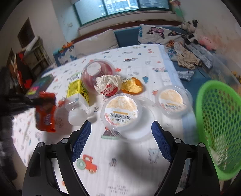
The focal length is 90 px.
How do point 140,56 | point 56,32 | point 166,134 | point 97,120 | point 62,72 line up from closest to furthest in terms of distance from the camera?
point 166,134 → point 97,120 → point 140,56 → point 62,72 → point 56,32

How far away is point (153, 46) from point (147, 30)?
692 mm

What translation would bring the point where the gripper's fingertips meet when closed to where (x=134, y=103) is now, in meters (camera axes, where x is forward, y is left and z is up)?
(0.027, -0.022, 0.025)

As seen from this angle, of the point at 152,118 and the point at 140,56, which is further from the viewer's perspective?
the point at 140,56

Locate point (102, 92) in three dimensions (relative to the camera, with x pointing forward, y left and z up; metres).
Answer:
(0.203, 0.040, 0.010)

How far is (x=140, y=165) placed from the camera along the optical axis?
115 millimetres

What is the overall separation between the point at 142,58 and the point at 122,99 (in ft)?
0.804

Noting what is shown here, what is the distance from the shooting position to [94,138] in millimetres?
165

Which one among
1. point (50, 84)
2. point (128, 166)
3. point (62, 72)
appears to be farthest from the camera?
point (62, 72)

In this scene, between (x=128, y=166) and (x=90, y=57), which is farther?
(x=90, y=57)

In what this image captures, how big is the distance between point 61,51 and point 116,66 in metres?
1.511

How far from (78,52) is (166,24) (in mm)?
1388

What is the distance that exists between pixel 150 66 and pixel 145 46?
214mm

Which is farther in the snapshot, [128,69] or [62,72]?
[62,72]

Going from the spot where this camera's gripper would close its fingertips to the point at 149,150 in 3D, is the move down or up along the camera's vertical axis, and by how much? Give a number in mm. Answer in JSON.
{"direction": "down", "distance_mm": 49}

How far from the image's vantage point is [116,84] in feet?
0.649

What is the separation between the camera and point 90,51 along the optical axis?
1.046 meters

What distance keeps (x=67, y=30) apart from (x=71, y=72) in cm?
154.0

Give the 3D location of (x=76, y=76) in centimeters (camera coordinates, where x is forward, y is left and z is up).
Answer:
(24.3, 13.0, 6.1)

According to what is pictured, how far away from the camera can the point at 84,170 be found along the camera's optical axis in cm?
12.0

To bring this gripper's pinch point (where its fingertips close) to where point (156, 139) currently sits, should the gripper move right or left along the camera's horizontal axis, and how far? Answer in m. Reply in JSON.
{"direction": "right", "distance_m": 0.040}

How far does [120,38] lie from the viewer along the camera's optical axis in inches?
40.52

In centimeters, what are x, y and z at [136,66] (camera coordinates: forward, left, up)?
(30.1, -5.2, 10.4)

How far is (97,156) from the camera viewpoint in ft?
0.451

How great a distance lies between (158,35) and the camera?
2.725 ft

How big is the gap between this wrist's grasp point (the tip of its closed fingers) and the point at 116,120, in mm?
19

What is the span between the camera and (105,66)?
235mm
